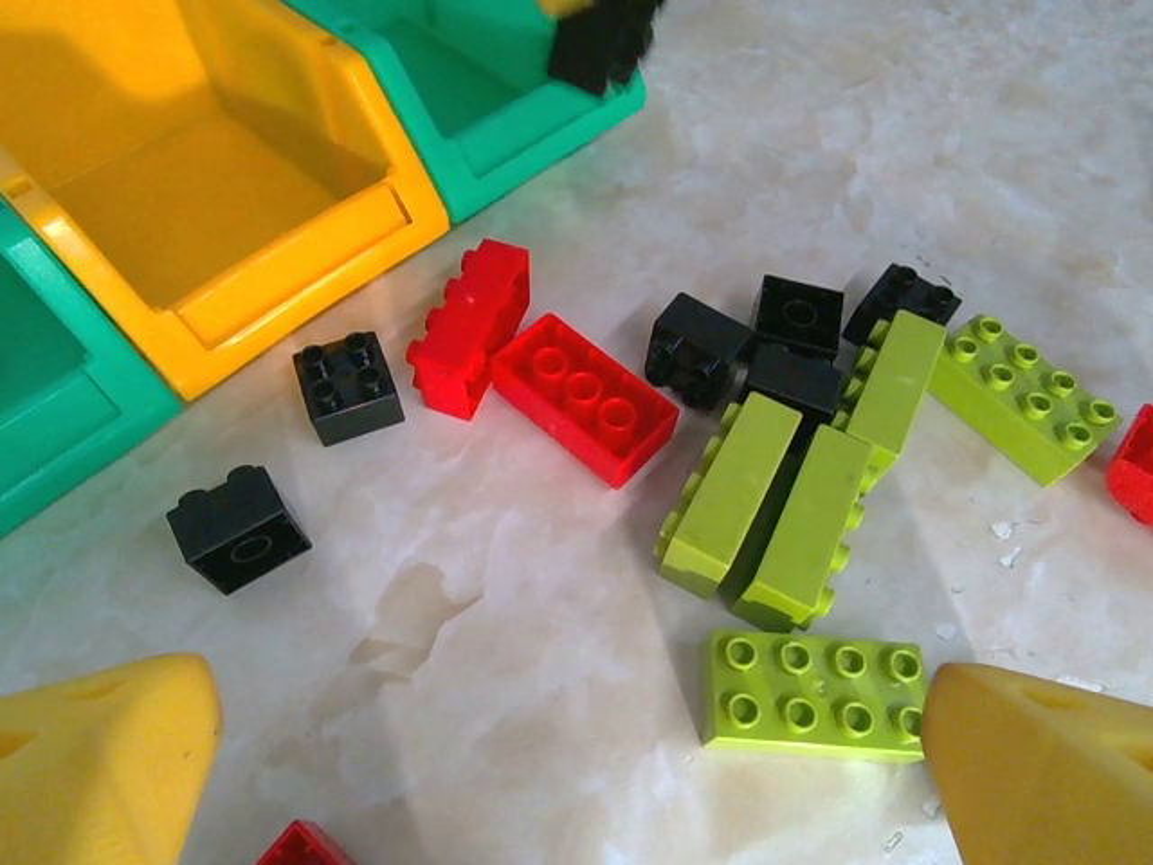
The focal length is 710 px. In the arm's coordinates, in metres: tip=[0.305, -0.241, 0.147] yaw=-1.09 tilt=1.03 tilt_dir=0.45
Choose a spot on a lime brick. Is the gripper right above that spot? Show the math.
Lime brick: at (820, 689)
Spot straight below the gripper: (547, 806)
Gap right in the picture ≈ 0.078 m
Gap up in the picture ≈ 0.029 m
Picture right, in the arm's axes = (cos(yaw), sin(yaw)) = (cos(-1.09), sin(-1.09)) = (0.462, -0.887)
Picture up, in the arm's axes = (-sin(yaw), cos(yaw)) = (0.887, 0.462)
Move = gap right × picture right + gap up × picture up = 0.078 × (0.462, -0.887) + 0.029 × (0.887, 0.462) = (0.062, -0.056) m
Target = tip + move = (0.305, -0.241) + (0.062, -0.056) = (0.367, -0.297) m
Distance to move = √(0.062² + (-0.056)²) = 0.084 m
Lined up (within 0.02 m)? 0.084 ≥ 0.02, so no
